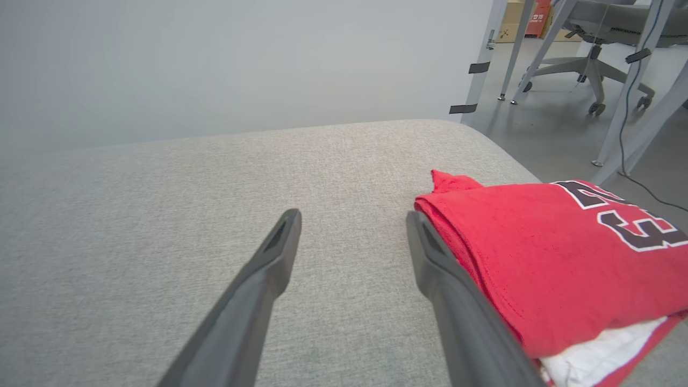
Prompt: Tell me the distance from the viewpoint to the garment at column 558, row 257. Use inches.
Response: It's about 7.0 in away.

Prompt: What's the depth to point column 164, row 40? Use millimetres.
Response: Somewhere near 481 mm.

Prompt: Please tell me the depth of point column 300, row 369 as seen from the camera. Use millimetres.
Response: Roughly 155 mm from the viewpoint.

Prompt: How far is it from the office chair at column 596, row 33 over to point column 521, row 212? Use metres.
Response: I'd say 1.737 m.

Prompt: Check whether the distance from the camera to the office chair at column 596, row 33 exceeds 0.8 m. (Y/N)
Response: Y

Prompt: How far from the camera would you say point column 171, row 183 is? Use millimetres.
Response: It's 285 mm away.

